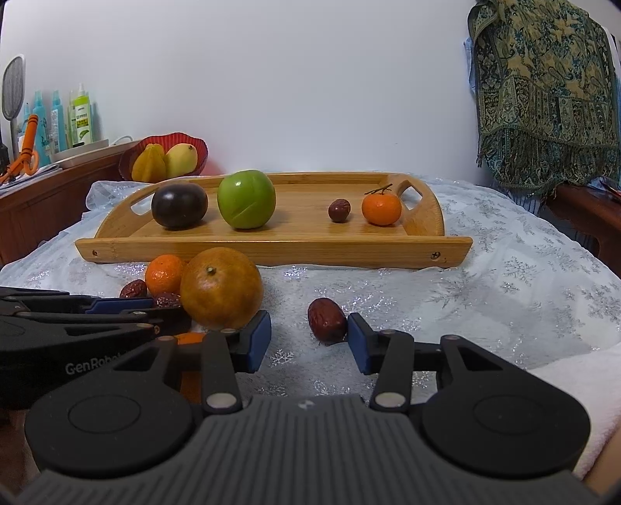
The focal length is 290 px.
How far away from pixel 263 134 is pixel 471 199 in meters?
0.534

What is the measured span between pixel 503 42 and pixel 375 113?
1.431 ft

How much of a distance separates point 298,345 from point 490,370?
112 mm

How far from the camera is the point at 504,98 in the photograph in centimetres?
50.4

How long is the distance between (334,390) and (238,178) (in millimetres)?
205

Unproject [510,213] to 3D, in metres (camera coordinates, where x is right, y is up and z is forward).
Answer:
(0.323, 0.056, 0.376)

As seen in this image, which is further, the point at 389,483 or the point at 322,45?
the point at 322,45

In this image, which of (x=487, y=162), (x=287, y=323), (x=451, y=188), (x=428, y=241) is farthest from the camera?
(x=487, y=162)

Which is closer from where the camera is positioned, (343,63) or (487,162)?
(487,162)

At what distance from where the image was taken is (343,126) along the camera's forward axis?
2.269 ft

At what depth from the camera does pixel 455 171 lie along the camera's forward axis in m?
0.713

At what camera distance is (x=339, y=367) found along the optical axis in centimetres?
14.7

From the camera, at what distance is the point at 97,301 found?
142mm

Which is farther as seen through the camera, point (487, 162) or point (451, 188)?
point (487, 162)

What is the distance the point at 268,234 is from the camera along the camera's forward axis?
0.913 ft

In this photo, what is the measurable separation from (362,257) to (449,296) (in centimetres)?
7.3

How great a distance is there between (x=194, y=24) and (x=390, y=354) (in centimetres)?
88.3

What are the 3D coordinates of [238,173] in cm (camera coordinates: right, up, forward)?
(-6.7, 7.3, 26.9)

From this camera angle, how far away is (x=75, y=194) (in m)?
0.445

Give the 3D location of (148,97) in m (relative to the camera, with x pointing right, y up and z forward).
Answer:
(-0.466, 0.443, 0.668)

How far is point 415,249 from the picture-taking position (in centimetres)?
21.2

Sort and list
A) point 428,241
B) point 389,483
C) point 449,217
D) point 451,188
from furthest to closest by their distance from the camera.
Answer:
1. point 451,188
2. point 449,217
3. point 428,241
4. point 389,483

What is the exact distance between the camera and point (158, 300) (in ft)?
0.549
